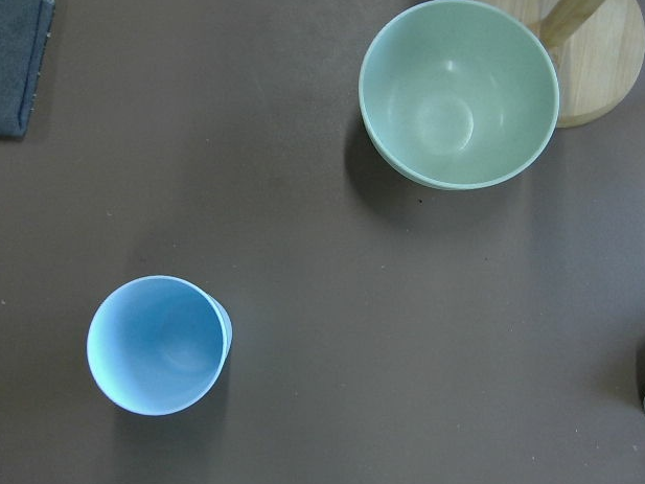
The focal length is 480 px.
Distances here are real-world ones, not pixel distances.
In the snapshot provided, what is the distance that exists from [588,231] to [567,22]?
155 millimetres

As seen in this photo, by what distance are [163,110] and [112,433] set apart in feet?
0.789

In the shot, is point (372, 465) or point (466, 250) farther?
point (466, 250)

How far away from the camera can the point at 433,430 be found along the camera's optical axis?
1.135 feet

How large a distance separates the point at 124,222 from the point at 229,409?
6.21 inches

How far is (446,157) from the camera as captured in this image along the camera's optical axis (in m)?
0.365

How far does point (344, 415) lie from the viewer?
0.346 meters

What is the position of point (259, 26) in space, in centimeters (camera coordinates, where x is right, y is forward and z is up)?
(-5.0, 38.5, 17.2)

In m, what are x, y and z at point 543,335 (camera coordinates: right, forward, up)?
(0.163, 0.356, -0.069)

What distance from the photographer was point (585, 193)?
0.372 metres

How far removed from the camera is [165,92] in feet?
1.233

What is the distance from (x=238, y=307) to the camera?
0.355 meters

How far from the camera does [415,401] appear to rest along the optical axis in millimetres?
348

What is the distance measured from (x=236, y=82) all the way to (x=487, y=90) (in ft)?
0.630

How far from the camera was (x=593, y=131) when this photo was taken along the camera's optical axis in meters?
0.379

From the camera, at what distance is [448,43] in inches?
13.88

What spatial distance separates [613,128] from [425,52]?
163mm

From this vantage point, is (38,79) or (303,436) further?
(38,79)

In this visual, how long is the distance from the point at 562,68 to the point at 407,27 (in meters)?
0.136

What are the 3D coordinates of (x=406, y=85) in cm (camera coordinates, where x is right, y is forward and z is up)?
(6.3, 36.5, 11.9)

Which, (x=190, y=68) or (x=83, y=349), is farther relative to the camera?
(x=190, y=68)
